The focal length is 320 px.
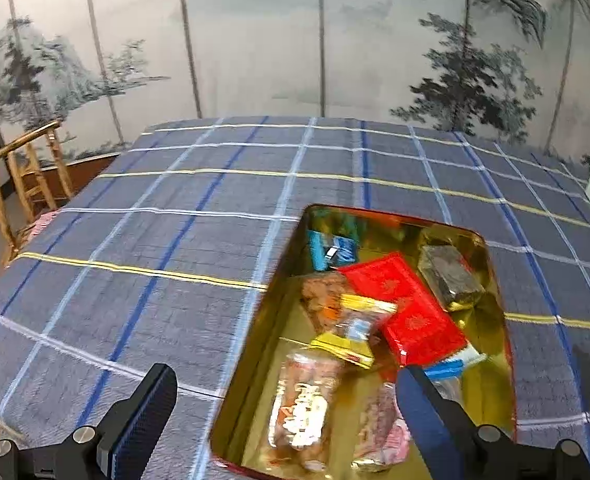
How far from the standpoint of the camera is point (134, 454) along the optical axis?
0.213 ft

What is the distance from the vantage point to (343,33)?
0.953 meters

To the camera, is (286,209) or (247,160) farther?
(247,160)

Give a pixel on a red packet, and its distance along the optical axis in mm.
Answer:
(403, 310), 230 mm

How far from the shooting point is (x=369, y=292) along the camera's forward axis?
0.246 metres

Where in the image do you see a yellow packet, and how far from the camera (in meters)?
(348, 347), 0.197 meters

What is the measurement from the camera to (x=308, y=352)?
0.203 meters

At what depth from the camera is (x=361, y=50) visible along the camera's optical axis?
98.2cm

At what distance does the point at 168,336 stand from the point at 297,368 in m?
0.123

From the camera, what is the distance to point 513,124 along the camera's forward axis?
101.6 centimetres

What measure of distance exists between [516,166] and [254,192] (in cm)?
52.2

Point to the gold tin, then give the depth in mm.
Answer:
[505,344], 180 mm

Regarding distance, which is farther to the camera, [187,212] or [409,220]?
[187,212]

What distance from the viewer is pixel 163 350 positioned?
0.239 meters

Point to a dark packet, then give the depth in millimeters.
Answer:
(450, 276), 259 millimeters

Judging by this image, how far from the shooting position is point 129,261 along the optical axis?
12.88 inches

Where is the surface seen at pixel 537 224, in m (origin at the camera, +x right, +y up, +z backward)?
(0.354, 0.035, -0.373)

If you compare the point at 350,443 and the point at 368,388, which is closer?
the point at 350,443

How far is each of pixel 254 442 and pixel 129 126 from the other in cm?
154.8

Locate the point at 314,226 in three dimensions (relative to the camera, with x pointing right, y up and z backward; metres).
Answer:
(0.018, 0.013, -0.307)

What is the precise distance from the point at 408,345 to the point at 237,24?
119.6 centimetres
